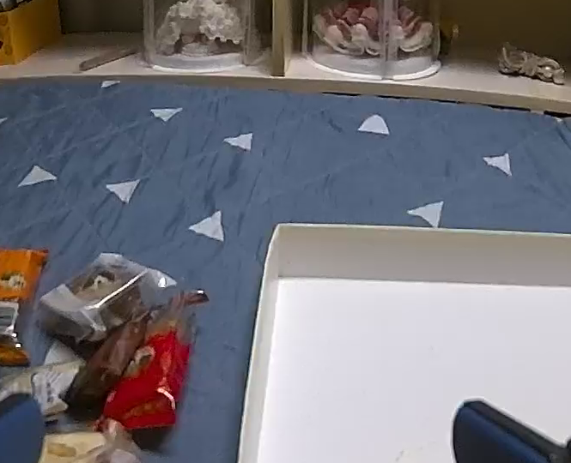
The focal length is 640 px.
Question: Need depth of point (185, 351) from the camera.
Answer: approximately 429 millimetres

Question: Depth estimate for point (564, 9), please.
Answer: approximately 952 millimetres

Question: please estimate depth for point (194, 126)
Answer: approximately 713 millimetres

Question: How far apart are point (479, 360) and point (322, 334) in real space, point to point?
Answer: approximately 120 millimetres

